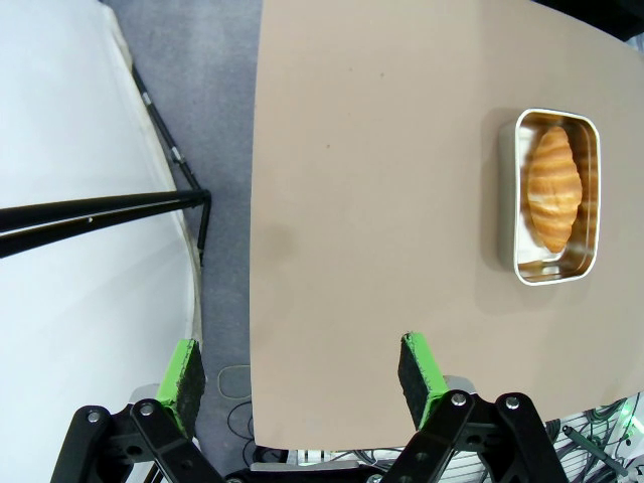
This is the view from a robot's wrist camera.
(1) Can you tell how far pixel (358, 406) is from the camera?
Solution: Close to 42.5 centimetres.
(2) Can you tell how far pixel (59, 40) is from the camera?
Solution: Close to 67.6 centimetres.
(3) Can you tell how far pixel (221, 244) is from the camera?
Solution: Close to 123.6 centimetres.
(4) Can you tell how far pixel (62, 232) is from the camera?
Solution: Close to 41.5 centimetres.
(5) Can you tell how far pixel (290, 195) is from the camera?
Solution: Close to 36.9 centimetres.
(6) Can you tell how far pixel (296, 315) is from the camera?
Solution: Close to 39.5 centimetres.
